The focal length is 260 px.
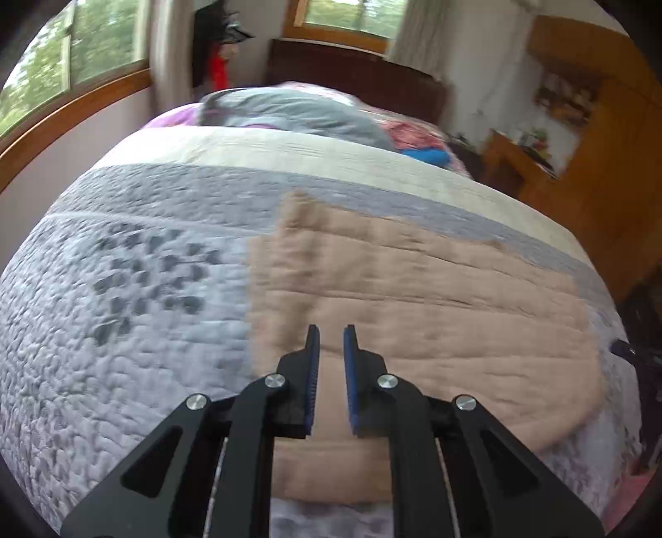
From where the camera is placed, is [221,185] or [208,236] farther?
[221,185]

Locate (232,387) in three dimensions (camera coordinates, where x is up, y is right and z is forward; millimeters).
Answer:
(-92, -79, 178)

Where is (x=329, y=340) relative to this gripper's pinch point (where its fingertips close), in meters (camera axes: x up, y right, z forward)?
(-0.011, -0.002, 0.039)

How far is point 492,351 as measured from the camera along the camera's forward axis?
0.544ft

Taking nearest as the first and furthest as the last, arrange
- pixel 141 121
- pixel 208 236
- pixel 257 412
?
pixel 257 412 → pixel 208 236 → pixel 141 121

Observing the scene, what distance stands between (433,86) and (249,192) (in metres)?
2.534

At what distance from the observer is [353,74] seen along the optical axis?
1.854m

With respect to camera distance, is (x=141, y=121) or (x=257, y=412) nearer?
(x=257, y=412)

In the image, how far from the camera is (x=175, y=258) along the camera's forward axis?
239 millimetres

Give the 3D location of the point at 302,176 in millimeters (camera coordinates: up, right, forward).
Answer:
(153, -47, 386)

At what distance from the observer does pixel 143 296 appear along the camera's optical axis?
8.01 inches

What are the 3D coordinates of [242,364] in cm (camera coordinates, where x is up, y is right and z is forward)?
(-7.7, -7.5, 19.4)

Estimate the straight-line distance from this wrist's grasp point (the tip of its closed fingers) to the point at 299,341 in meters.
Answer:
0.040

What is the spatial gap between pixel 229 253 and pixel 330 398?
185 mm

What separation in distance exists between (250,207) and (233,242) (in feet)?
0.220

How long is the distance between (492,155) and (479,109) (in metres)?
0.544

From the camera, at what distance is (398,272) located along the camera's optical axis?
201 millimetres

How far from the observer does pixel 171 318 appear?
0.199 metres

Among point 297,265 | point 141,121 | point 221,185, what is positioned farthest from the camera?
point 141,121

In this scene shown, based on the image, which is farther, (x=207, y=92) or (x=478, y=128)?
(x=478, y=128)

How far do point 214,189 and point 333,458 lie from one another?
13.80 inches

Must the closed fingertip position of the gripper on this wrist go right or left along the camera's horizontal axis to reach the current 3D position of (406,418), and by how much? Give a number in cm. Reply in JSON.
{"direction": "right", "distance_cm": 2.2}

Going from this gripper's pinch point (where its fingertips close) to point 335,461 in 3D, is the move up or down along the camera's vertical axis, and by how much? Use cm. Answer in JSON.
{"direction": "down", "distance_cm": 9.0}

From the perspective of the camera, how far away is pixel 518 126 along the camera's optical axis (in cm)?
193.9

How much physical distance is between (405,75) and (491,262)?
2506 mm

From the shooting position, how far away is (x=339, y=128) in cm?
73.2

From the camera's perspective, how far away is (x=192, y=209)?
29.0cm
